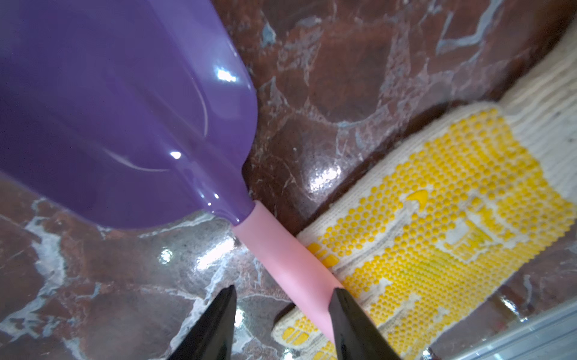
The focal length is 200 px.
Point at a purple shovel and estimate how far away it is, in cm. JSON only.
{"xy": [129, 99], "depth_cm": 7.1}
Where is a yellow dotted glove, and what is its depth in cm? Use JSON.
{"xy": [463, 204], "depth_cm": 10.1}
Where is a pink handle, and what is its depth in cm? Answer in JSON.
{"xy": [307, 281], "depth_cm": 9.5}
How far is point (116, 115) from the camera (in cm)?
7.2
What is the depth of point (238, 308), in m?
0.129
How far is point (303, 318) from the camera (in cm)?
12.8
